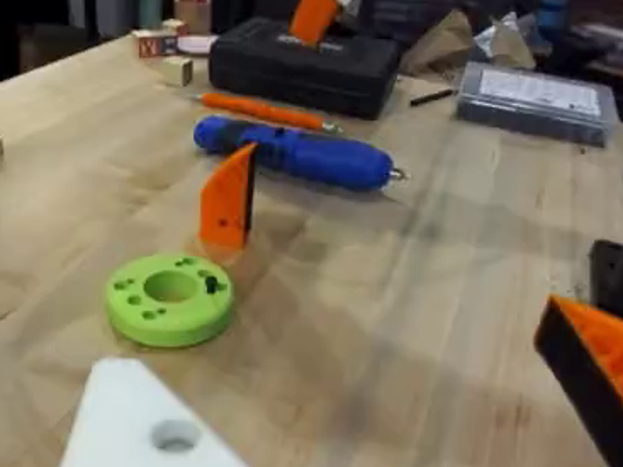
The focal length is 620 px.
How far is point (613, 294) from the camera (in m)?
0.461
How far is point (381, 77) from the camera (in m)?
0.750
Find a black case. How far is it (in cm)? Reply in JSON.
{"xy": [335, 78], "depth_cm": 75.8}
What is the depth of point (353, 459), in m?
0.351
